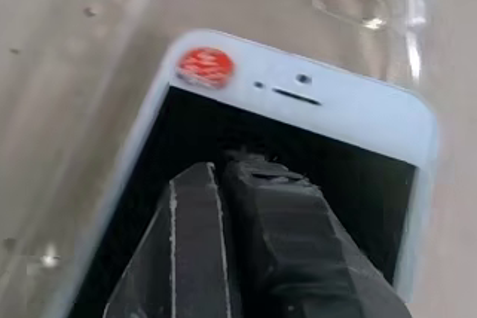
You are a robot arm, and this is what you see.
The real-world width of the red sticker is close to 10 mm.
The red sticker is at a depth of 109 mm.
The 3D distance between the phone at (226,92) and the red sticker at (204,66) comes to 8 mm.
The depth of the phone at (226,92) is 105 mm.
